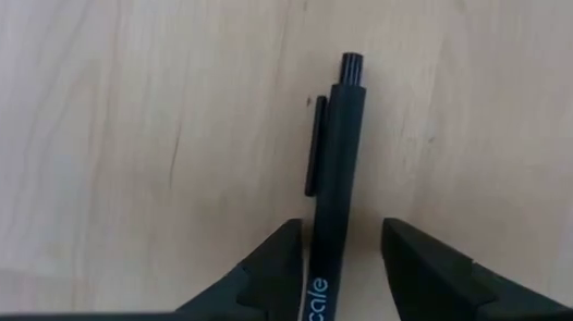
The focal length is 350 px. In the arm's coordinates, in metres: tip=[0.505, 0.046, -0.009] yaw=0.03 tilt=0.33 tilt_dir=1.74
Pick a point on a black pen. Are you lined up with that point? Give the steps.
Black pen: pixel (333, 165)
Going straight down, the gripper lands at: (348, 235)
Gap right in the picture: about -0.005 m
Gap up in the picture: about 0.022 m
Picture right, in the arm's axes = (cos(yaw), sin(yaw)) = (cos(0.03), sin(0.03)) = (1.000, 0.030)
Picture up, in the arm's axes = (-sin(yaw), cos(yaw)) = (-0.030, 1.000)
Move = gap right * picture right + gap up * picture up = -0.005 * (1.000, 0.030) + 0.022 * (-0.030, 1.000) = (-0.006, 0.022) m
Target = tip + move = (0.505, 0.046) + (-0.006, 0.022) = (0.499, 0.068) m
Length of the move = sqrt((-0.006)^2 + 0.022^2) = 0.023 m
Lined up (within 0.02 m)? 0.023 >= 0.02, so no
